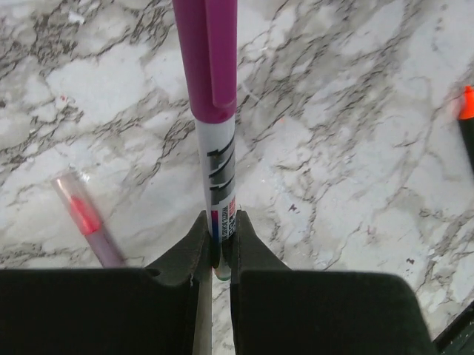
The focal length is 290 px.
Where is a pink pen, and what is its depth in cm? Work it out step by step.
Pixel: (72, 195)
Edges: (79, 228), (98, 217)
Apparent size = √((98 - 79)² + (228 - 217)²) = 22 px
Physical size ≈ 1.3 cm
Distance = focal length × physical size / apparent size = 290 × 1.3 / 22 = 17.1 cm
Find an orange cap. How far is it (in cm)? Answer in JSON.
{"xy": [463, 116], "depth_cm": 26.5}
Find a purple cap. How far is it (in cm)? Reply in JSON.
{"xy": [206, 22], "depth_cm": 4.5}
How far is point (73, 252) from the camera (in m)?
0.188
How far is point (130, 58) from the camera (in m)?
0.187
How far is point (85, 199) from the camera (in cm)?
18.3
